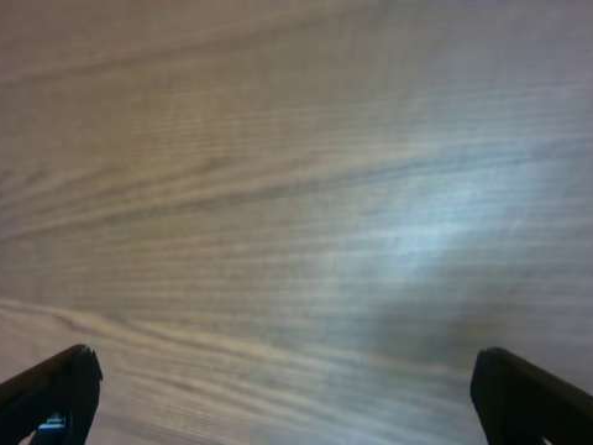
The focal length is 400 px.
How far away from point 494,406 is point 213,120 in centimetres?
25.7

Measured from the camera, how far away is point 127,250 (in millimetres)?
310

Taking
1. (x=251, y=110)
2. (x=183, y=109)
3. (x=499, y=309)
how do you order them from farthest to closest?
(x=183, y=109) → (x=251, y=110) → (x=499, y=309)

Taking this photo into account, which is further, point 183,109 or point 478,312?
point 183,109

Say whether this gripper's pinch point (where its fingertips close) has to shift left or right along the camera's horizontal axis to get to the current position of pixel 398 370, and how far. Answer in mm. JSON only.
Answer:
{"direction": "right", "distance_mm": 61}

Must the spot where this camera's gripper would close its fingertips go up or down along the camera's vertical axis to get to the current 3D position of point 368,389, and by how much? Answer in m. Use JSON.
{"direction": "down", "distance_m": 0.063}

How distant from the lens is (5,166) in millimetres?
376

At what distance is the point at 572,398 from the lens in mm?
67

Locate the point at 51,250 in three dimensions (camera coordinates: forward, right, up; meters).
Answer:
(0.341, -0.214, -0.024)

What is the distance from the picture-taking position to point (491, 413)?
89mm

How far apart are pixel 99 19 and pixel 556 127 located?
364 millimetres

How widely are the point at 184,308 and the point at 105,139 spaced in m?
0.160

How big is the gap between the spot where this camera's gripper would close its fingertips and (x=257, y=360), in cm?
17.7

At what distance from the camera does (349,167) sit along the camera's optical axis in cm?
25.2

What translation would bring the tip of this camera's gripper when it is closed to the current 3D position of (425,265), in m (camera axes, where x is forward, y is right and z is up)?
(0.135, 0.076, 0.010)

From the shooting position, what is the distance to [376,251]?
0.241m

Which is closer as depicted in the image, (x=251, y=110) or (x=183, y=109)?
(x=251, y=110)

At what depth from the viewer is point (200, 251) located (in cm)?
28.5

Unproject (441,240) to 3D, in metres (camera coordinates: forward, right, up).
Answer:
(0.228, 0.082, -0.010)

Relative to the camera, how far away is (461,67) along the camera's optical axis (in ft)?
0.765

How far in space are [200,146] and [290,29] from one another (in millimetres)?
104

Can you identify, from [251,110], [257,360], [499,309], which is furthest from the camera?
[251,110]

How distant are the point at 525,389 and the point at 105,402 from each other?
31.5cm

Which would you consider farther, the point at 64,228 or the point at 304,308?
the point at 64,228

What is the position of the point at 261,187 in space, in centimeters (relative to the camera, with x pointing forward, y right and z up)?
(27.3, -2.4, 2.4)

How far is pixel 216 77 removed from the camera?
0.296 metres

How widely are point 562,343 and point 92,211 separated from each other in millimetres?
336
